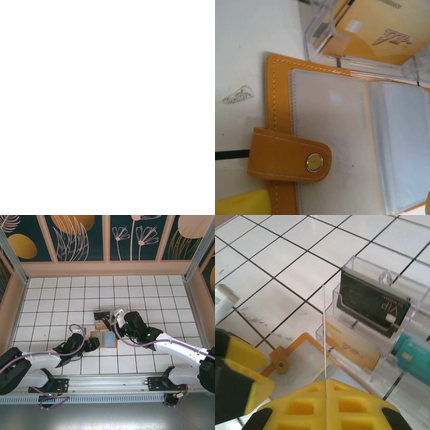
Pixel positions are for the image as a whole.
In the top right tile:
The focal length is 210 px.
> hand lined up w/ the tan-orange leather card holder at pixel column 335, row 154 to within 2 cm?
yes
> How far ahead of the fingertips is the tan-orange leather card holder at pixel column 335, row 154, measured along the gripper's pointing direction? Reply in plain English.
Ignoring sideways offset, the tan-orange leather card holder at pixel column 335, row 154 is ahead of the fingertips along the approach axis by 1.3 in.
